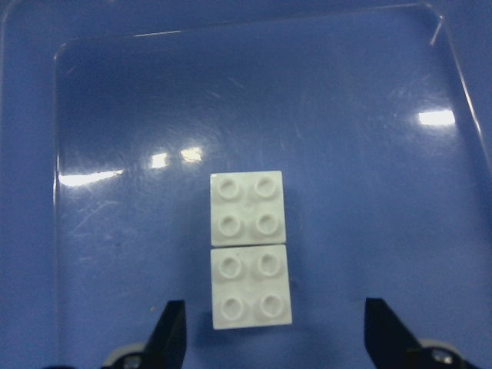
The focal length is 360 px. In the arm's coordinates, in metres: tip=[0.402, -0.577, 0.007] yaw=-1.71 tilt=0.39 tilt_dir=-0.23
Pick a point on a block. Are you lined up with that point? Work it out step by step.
Block: at (250, 274)
Spot straight below the gripper: (274, 315)
Offset right in the picture ≈ -0.012 m
Offset up in the picture ≈ 0.018 m
Picture right, in the arm's axes = (cos(yaw), sin(yaw)) = (cos(-1.71), sin(-1.71)) = (-0.139, -0.990)
Picture up, in the arm's axes = (-sin(yaw), cos(yaw)) = (0.990, -0.139)
Move = offset right * picture right + offset up * picture up = -0.012 * (-0.139, -0.990) + 0.018 * (0.990, -0.139) = (0.019, 0.009) m
Goal = tip + move = (0.402, -0.577) + (0.019, 0.009) = (0.421, -0.568) m
Length of the move = sqrt(0.019^2 + 0.009^2) = 0.021 m
Lined up (within 0.02 m)? 0.021 >= 0.02, so no
